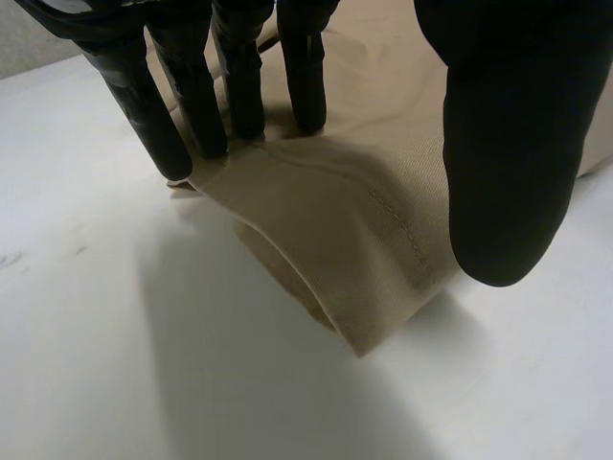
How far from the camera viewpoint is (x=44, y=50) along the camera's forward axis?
0.60 metres

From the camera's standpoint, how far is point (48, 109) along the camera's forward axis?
1.573 ft
